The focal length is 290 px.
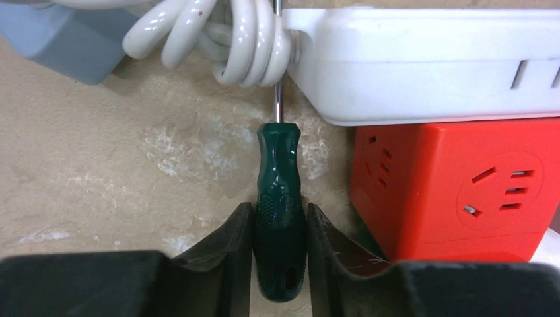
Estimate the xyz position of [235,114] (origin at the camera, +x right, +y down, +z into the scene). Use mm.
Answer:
(-25, -24, 146)

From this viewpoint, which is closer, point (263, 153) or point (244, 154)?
point (263, 153)

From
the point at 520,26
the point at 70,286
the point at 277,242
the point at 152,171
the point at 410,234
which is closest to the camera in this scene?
the point at 70,286

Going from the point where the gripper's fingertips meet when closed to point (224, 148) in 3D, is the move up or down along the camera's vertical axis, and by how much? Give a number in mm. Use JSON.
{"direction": "up", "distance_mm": 33}

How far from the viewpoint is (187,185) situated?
0.147m

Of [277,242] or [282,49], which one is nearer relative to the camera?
[282,49]

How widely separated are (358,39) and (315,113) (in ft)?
0.267

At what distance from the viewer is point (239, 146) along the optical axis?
0.148 meters

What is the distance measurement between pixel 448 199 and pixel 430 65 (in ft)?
0.146

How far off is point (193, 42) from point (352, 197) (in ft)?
0.353

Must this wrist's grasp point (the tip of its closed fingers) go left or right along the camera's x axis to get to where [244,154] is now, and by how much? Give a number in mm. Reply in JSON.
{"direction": "left", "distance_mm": 20}

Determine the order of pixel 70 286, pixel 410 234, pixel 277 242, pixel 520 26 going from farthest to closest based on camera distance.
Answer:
pixel 277 242
pixel 410 234
pixel 520 26
pixel 70 286

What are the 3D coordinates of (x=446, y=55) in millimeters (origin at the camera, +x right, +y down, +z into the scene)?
(42, -28, 73)

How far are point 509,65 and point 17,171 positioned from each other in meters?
0.200

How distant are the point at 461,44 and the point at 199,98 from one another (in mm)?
112

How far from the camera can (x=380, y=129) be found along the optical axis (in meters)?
0.114

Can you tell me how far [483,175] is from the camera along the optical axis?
0.092 meters

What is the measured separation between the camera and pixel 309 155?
0.154 metres

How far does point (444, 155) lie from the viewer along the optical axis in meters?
0.087

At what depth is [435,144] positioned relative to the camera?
86 mm

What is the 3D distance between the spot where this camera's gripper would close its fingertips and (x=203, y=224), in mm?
42

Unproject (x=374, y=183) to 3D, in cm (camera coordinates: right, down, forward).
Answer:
(3.8, 0.9, 12.3)

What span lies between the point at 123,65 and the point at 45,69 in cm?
3.4

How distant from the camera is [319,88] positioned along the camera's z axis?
0.076 metres

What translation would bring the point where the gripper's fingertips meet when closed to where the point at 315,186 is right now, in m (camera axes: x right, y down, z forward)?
(0.019, -0.013, 0.009)

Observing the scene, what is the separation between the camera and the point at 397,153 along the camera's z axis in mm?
103

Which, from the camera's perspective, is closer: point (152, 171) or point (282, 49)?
point (282, 49)
